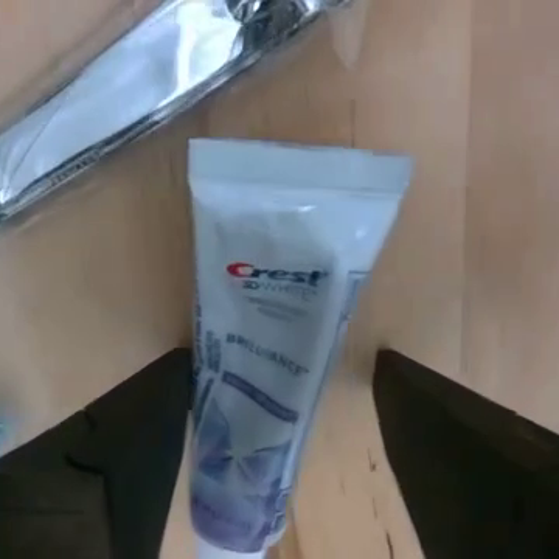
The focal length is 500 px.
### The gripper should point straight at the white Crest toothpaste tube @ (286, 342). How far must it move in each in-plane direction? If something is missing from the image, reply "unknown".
left: 4 mm; up: 18 mm

